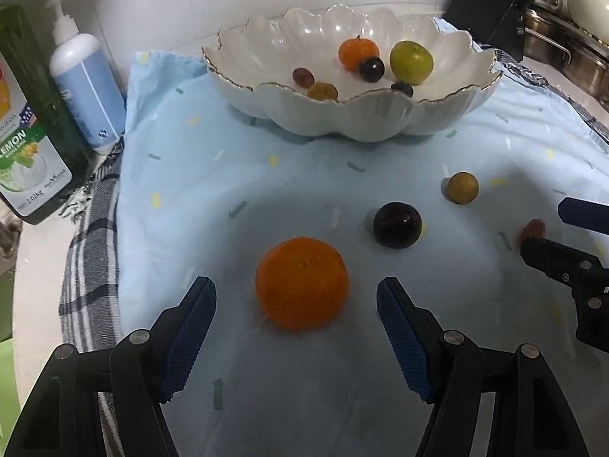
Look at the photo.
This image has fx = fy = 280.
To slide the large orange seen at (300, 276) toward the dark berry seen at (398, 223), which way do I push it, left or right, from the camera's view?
Right.
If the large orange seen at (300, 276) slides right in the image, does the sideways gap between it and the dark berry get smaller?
Yes.
